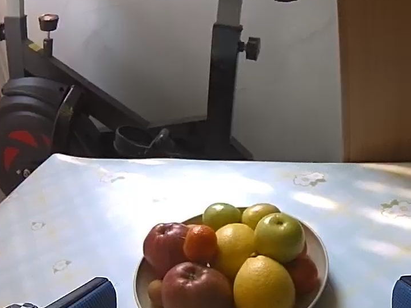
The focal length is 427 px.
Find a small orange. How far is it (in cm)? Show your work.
Pixel: (199, 243)
Opposite edges: (197, 262), (204, 225)
Apparent size = √((204 - 197)² + (262 - 225)²) = 38 px
Actual size ≈ 3.7 cm
Depth = focal length × actual size / apparent size = 427 × 3.7 / 38 = 41.6 cm
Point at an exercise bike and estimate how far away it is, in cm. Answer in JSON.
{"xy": [112, 105], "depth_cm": 106.5}
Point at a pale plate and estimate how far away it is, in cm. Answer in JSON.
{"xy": [320, 255], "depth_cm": 44.0}
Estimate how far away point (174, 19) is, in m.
1.21
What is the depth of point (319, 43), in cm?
118.2
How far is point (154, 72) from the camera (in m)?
1.31
